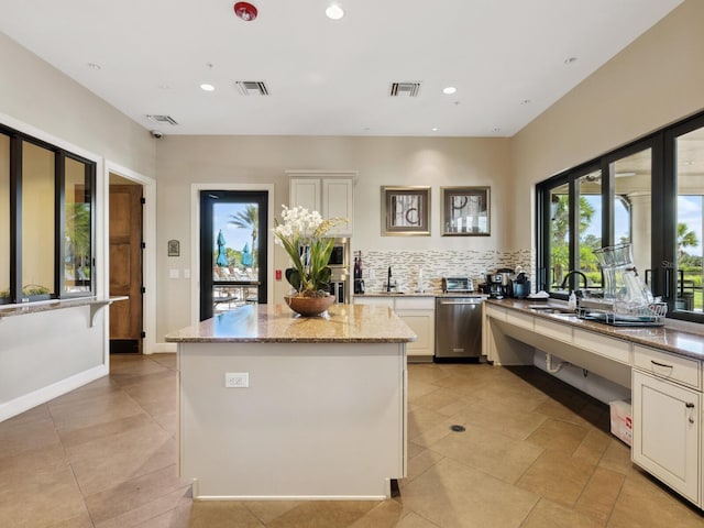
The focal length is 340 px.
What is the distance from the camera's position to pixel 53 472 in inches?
84.8

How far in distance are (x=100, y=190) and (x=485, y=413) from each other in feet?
15.4

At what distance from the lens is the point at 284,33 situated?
9.18 ft

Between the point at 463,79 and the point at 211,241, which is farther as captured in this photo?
the point at 211,241

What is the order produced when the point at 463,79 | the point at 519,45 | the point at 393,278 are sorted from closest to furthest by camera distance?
the point at 519,45 → the point at 463,79 → the point at 393,278

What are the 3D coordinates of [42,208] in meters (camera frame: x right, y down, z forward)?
(-3.03, -0.54, 3.38)

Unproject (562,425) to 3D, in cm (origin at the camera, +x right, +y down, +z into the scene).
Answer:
(170, 130, 278)

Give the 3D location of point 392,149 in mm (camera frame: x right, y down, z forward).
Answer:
(586, -1676, 5027)

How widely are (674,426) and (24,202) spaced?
5.13 metres

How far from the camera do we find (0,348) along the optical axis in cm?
286

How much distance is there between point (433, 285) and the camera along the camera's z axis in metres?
5.02

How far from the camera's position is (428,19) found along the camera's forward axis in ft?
8.63

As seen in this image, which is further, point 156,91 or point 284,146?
point 284,146

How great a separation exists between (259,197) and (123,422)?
3.25 meters

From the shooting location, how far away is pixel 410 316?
4523 millimetres

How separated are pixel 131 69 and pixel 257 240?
2430mm

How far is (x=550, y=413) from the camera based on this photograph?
9.89 feet

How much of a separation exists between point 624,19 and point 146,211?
18.2 feet

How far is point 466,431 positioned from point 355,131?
12.9 feet

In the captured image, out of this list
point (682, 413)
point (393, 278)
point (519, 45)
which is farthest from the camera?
point (393, 278)

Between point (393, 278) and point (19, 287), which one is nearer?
point (19, 287)

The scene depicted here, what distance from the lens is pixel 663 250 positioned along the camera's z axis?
264 cm

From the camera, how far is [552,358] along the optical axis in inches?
154
